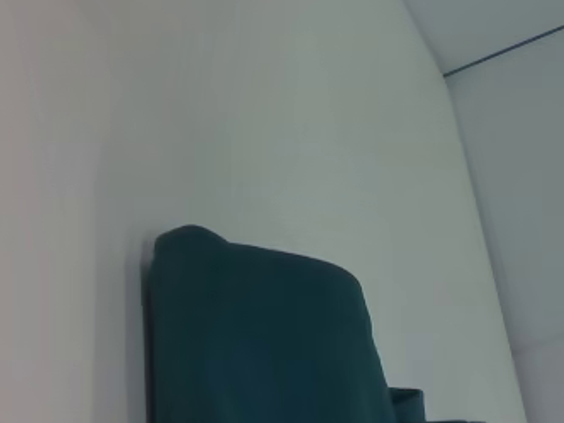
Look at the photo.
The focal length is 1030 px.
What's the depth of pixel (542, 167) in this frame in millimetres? 1128 mm
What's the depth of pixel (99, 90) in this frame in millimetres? 389 mm
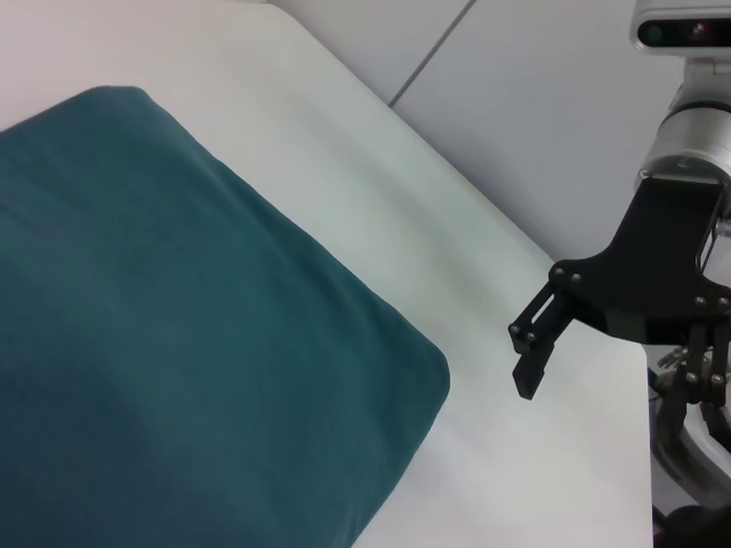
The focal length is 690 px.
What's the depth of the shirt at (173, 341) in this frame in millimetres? 336 mm
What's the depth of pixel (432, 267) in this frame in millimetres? 577 mm
